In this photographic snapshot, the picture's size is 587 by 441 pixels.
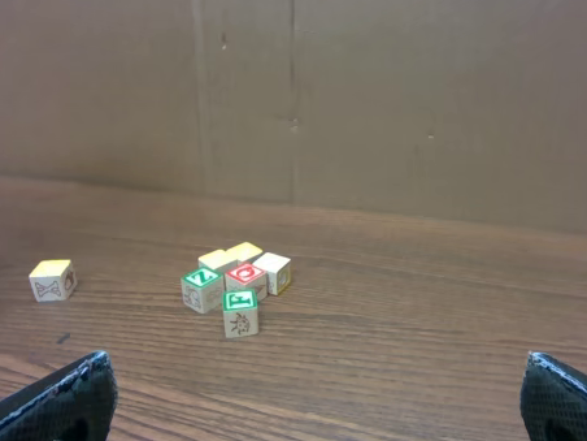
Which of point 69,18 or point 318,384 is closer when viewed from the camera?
point 318,384

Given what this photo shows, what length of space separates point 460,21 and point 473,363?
0.39 meters

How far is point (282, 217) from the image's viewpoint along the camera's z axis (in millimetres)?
614

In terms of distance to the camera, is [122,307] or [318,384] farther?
[122,307]

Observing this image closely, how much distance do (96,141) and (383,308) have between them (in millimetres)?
550

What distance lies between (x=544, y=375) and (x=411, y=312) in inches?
13.42

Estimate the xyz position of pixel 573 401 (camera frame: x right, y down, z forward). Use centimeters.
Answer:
(5.1, 3.3, 7.3)

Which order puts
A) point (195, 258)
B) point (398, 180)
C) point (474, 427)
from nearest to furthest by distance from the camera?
1. point (474, 427)
2. point (195, 258)
3. point (398, 180)

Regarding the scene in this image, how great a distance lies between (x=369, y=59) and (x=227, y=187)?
0.29 metres

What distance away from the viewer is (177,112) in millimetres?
646

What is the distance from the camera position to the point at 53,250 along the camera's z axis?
1.757 feet

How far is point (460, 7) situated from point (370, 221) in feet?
0.96

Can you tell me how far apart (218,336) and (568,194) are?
47.9 cm

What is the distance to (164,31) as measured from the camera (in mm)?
600

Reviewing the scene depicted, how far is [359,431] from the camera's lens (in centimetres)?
29.4

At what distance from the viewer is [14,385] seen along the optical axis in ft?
1.11

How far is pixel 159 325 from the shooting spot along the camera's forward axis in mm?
402

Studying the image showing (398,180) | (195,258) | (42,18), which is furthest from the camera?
(42,18)

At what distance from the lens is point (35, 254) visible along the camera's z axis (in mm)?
526

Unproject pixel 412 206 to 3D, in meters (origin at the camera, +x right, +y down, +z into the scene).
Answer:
(0.173, -0.021, 0.603)

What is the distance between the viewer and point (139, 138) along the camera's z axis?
2.239 ft

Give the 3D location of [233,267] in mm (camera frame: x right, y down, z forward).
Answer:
(-63, 49, 450)
